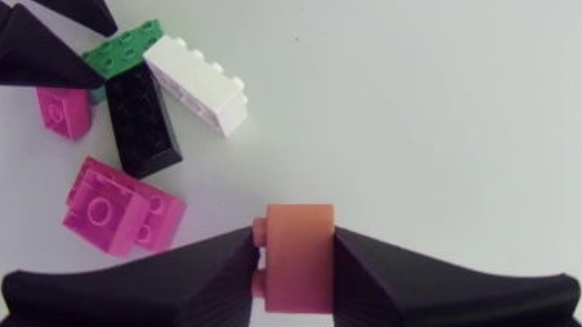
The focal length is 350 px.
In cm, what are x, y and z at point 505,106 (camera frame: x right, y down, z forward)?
(14.5, -3.7, 20.3)

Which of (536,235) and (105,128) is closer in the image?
(536,235)

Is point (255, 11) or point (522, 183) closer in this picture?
point (522, 183)

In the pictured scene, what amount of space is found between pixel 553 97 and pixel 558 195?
3.07 inches

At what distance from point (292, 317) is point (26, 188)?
0.625 ft

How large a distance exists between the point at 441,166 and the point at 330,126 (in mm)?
69

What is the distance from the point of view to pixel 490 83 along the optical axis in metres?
0.209

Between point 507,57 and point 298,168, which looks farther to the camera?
point 507,57

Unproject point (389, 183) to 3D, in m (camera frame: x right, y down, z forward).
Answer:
(0.054, 0.011, 0.187)

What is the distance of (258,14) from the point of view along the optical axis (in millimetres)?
229

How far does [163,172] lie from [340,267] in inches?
5.07

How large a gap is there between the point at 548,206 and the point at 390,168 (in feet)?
0.369

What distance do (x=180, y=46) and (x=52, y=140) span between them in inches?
4.49

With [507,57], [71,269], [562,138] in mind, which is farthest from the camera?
[507,57]

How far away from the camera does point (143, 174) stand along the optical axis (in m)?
0.184

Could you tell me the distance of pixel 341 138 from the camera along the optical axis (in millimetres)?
196

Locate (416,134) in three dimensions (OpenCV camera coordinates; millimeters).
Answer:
(74, -17, 197)

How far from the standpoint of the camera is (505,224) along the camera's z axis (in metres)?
0.176

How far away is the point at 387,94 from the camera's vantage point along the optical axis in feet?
0.676

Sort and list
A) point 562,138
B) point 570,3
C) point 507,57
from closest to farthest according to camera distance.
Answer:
point 562,138, point 507,57, point 570,3

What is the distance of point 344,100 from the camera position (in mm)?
205

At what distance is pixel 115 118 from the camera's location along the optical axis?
182 mm

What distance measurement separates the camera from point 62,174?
0.628 feet
